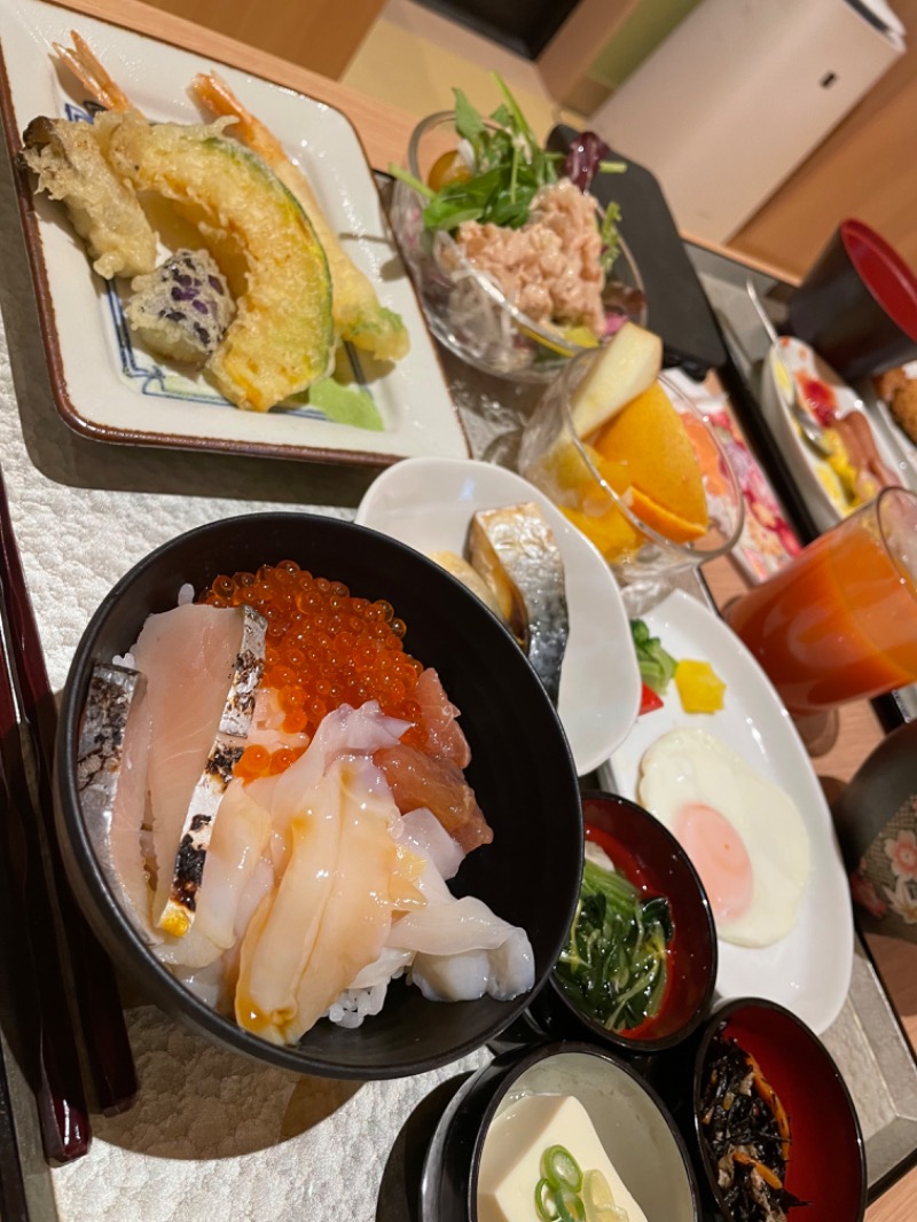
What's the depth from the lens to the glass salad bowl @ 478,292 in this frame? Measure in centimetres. 41.0
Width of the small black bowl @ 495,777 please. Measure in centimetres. 14.2
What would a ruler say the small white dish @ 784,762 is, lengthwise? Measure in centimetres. 16.5
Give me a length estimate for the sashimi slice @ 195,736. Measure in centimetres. 7.4
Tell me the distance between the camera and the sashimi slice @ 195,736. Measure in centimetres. 24.9
